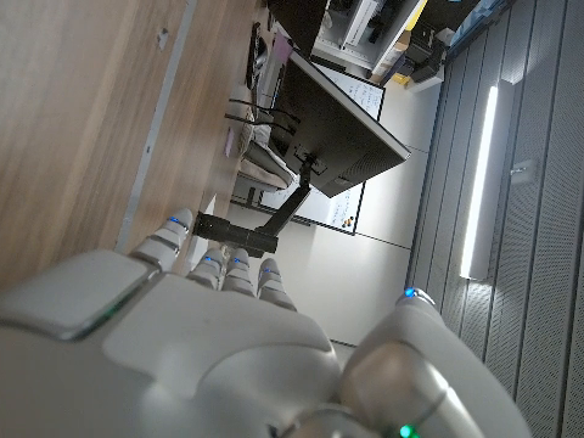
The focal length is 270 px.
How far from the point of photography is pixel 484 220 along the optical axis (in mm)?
1670

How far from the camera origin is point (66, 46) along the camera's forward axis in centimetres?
13.6

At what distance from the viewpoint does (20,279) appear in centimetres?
14.0

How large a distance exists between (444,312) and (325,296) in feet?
2.880

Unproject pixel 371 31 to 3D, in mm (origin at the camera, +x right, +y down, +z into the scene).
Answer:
(626, -1362, 2149)

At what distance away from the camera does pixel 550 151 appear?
1450mm

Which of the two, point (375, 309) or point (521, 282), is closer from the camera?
point (521, 282)

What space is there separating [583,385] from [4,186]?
5.744ft

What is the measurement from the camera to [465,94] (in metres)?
2.228

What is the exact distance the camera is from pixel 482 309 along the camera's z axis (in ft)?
5.237

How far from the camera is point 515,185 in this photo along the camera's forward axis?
1.601m

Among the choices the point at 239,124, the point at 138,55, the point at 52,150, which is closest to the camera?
the point at 52,150

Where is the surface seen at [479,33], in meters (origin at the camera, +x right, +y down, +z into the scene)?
(1.547, -1.407, 2.247)

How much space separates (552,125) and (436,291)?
115.4cm

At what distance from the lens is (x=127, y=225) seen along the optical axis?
24.3cm

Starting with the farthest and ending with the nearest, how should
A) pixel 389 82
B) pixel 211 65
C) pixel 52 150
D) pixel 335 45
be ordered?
pixel 389 82, pixel 335 45, pixel 211 65, pixel 52 150

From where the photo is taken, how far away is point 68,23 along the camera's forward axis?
13.5 cm

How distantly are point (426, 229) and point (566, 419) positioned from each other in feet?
4.470

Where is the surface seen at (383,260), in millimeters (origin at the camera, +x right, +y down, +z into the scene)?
(805, 343, 2349)

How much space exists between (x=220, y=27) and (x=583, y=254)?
1.657m

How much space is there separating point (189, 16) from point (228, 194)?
862 millimetres

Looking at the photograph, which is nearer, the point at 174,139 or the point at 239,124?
the point at 174,139

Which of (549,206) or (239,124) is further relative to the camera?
(549,206)
